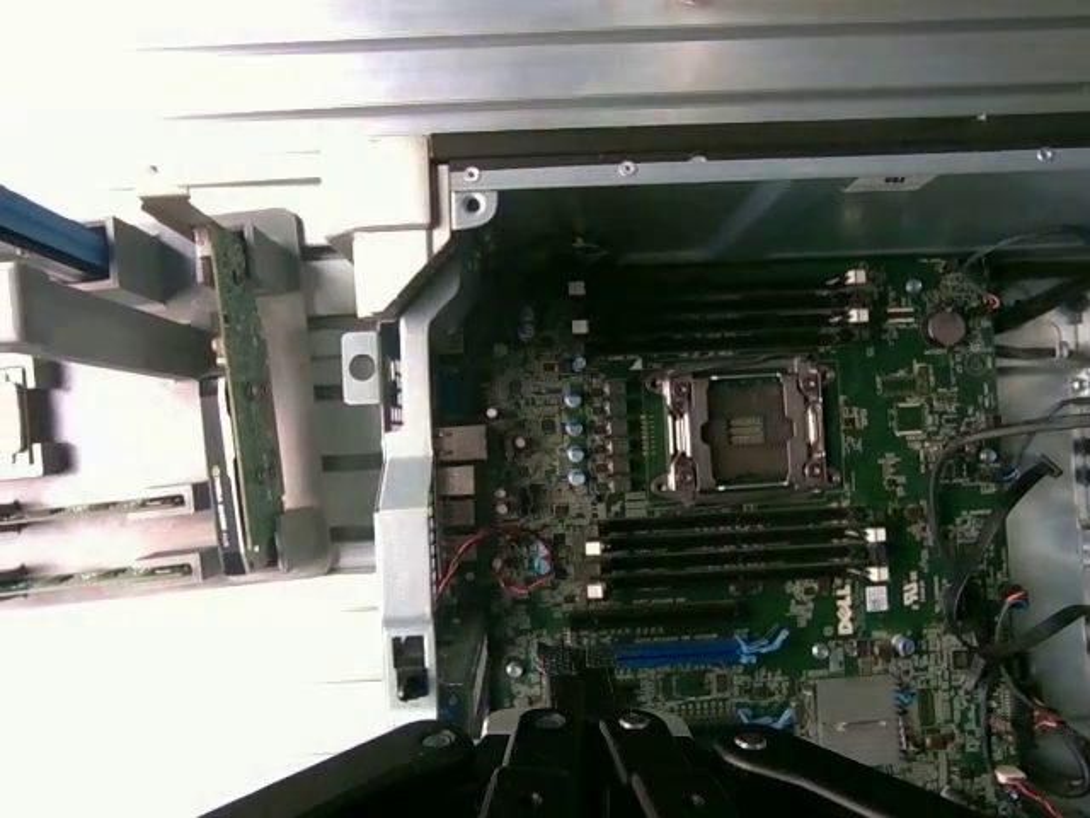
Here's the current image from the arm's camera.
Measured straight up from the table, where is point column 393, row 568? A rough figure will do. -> 7 inches.
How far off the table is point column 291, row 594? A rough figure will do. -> 0 inches.
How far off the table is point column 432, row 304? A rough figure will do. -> 6 inches.
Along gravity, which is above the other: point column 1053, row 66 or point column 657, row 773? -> Point column 657, row 773.
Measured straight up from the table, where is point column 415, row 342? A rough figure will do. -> 6 inches.
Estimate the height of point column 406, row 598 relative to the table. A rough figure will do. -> 7 inches.
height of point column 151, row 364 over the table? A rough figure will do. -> 2 inches.
